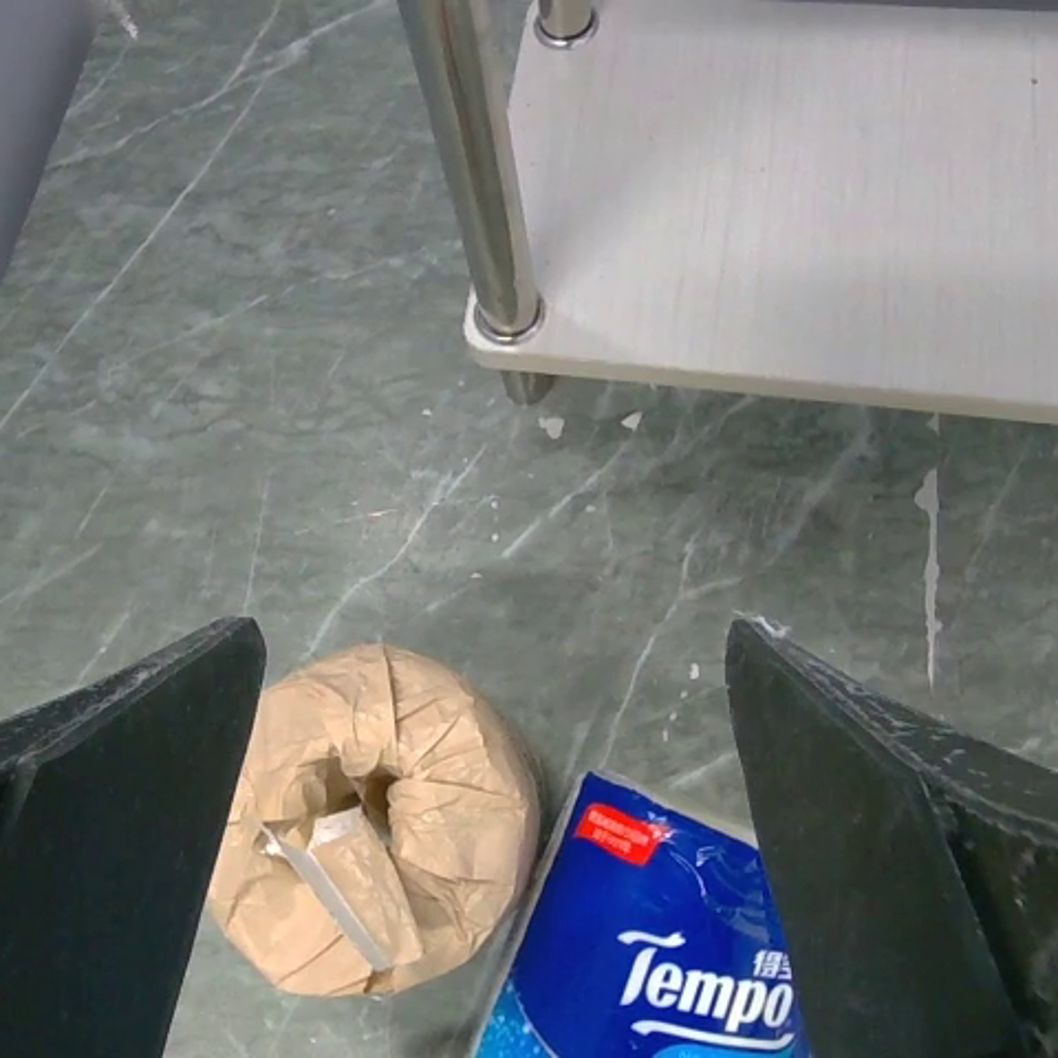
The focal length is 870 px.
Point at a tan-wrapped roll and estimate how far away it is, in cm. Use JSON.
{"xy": [378, 728], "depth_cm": 26.2}
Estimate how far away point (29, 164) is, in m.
0.518
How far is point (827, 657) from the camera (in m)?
0.378
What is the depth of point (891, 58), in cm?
39.0
